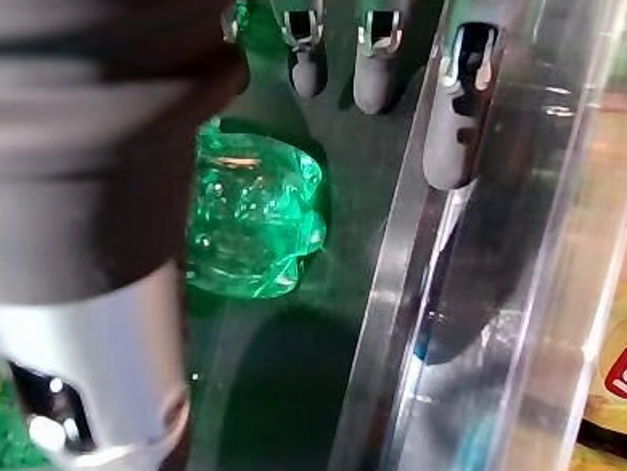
**Is the surface at (320, 63) or is the surface at (174, 261) the farther one from the camera?**
surface at (320, 63)

**How much is the distance from the surface at (320, 63) to the surface at (209, 94), in meters? Round it. Digits only.**
0.12

**What's the depth of the surface at (187, 426) in this frame, in meters? Round it. Digits only.**
0.09

**Measure how far the surface at (187, 426) and the surface at (79, 211) are from each other. Give it in meters. Round it. Digits only.**
0.05

**How far into the scene is the surface at (209, 94), counting from the camera, in meters? Round it. Digits only.**
0.06

